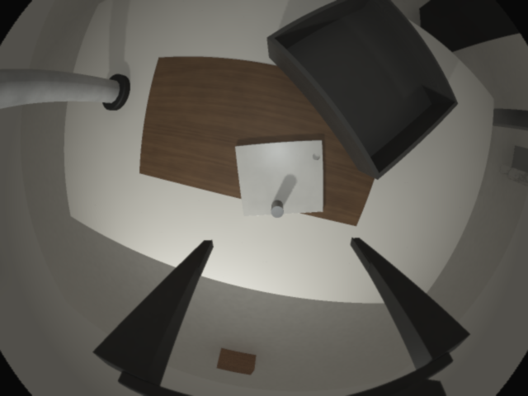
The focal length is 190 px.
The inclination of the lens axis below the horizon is 71 deg.
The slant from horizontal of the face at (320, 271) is 0 deg.
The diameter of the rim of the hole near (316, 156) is 1.4 centimetres.
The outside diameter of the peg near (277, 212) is 2.2 centimetres.
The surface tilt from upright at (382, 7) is 0 deg.
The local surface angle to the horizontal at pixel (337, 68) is 0 deg.
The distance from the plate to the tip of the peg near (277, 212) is 3.3 centimetres.
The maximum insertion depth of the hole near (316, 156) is 0.4 centimetres.
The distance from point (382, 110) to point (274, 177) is 25.5 centimetres.
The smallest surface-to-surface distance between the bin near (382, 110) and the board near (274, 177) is 2.8 centimetres.
